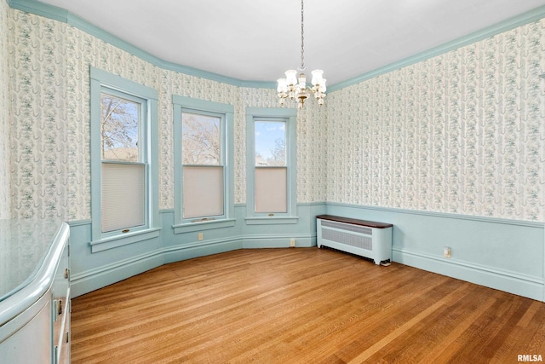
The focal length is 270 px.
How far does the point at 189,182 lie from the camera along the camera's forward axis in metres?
4.29

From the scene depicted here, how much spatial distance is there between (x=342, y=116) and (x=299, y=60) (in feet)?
4.72

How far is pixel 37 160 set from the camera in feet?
8.78

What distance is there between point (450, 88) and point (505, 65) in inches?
21.7

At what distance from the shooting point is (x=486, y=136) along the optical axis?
10.3 ft

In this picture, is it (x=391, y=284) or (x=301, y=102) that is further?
(x=391, y=284)

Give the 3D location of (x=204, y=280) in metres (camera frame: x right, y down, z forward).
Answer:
(-0.84, 1.23, 3.31)

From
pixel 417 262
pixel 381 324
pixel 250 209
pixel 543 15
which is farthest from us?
pixel 250 209

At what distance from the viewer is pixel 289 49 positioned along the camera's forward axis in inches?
139

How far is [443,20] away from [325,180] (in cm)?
296

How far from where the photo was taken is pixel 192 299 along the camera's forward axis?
9.20 feet

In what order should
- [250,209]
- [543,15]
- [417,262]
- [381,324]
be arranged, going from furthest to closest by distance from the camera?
[250,209], [417,262], [543,15], [381,324]

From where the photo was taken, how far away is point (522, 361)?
1.86m

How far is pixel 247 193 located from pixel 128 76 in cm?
250

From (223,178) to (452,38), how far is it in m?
3.77

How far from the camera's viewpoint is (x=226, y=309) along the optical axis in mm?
2598

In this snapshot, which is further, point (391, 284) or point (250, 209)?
point (250, 209)

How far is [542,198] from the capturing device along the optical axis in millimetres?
2791

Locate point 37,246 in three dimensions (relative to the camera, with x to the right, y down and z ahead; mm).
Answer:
(-989, 272, 1115)

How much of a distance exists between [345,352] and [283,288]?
119 cm

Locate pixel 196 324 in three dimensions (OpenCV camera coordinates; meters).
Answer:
(-0.67, 1.25, 2.33)

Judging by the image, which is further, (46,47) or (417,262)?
(417,262)

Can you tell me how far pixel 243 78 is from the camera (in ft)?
15.1
